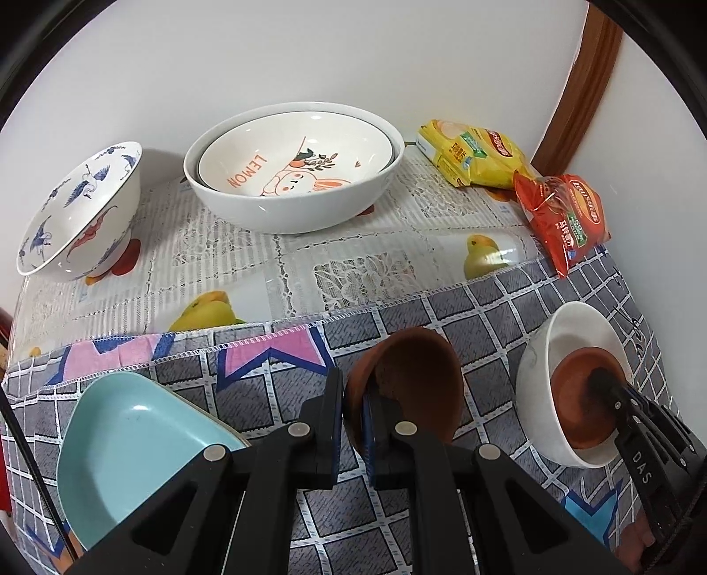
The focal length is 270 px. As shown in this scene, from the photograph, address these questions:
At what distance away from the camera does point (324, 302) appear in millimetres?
195

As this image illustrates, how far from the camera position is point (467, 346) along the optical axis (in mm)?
189

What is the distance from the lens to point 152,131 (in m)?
0.205

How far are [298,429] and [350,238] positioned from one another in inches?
7.04

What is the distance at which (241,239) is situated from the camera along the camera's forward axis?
224mm

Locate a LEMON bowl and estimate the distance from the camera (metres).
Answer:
(296, 155), 0.270 metres

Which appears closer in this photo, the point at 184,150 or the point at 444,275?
the point at 444,275

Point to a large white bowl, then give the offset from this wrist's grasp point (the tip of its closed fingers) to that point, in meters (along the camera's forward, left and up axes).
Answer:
[292,212], offset (0.041, 0.038, 0.098)

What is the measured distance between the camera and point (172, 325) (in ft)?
0.560

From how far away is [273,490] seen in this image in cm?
5.1

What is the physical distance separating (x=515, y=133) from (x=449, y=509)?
0.580 metres

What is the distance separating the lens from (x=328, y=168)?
26.2cm

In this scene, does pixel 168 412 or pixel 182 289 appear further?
pixel 182 289

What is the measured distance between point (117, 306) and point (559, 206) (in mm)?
455

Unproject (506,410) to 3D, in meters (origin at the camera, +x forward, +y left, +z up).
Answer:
(0.167, -0.116, -0.076)

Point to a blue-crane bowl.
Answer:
(75, 208)

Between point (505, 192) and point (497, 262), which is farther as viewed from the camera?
point (505, 192)

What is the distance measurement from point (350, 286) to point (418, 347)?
90 millimetres

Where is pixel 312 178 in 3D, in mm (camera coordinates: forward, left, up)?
(251, 38, 131)

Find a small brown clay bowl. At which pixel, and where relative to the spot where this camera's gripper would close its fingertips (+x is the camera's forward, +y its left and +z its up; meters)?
(420, 381), offset (-0.001, -0.035, -0.002)

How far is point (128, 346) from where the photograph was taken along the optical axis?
0.499 feet
